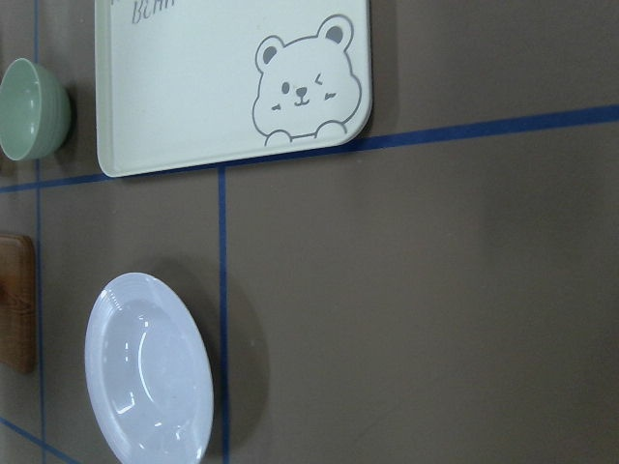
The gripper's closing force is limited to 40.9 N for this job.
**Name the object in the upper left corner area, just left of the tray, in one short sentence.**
It is a light green bowl.

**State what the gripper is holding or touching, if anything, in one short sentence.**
No gripper is visible, and nothing in view appears to be held.

**How far from the camera would you say the spot at pixel (611, 64) is? Round it.**
0.26 m

**What's the z-distance of the plate at (148, 381) from the camera? Round it.**
0.51 m

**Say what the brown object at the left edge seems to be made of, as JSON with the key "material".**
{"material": "wood"}

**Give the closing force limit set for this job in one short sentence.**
The closing force limit is 40.9 N.

